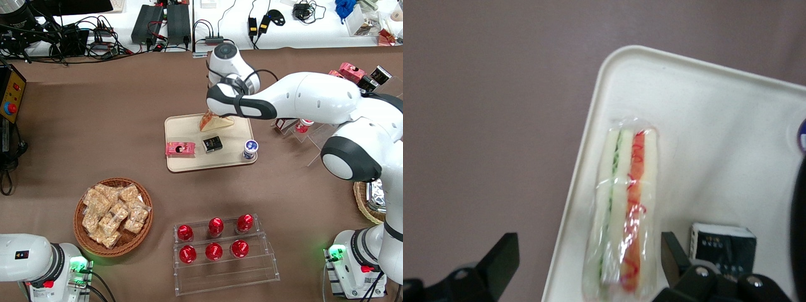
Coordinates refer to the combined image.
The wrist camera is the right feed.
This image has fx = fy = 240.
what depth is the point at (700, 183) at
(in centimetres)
24.4 centimetres
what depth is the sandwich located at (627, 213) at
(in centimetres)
18.5 centimetres
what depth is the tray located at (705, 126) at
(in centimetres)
23.7 centimetres
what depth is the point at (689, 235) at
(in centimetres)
25.1 centimetres
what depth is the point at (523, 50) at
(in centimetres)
25.0 centimetres
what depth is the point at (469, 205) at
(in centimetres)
27.8 centimetres
